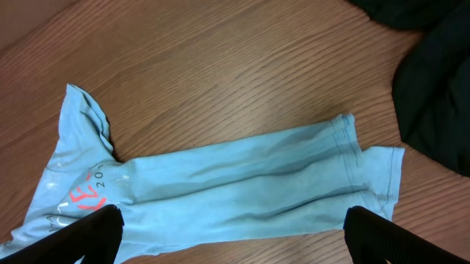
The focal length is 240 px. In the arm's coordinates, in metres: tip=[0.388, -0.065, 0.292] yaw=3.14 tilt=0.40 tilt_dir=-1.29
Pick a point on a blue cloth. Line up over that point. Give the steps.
Blue cloth: at (269, 185)
Going straight down, the gripper lands at: (255, 143)
Offset right in the image ≈ 0.025 m
Offset up in the image ≈ -0.069 m
Image right, in the arm's axes = (cos(yaw), sin(yaw)) = (cos(3.14), sin(3.14)) = (-1.000, 0.002)
Image up, in the arm's axes = (-sin(yaw), cos(yaw)) = (-0.002, -1.000)
Move = offset right × image right + offset up × image up = 0.025 × (-1.000, 0.002) + (-0.069) × (-0.002, -1.000) = (-0.025, 0.069) m
Goal = tip + move = (0.388, -0.065) + (-0.025, 0.069) = (0.363, 0.004) m
Distance to move = √((-0.025)² + 0.069²) = 0.073 m
Lined up before the move (within 0.02 m)? 0.073 ≥ 0.02, so no
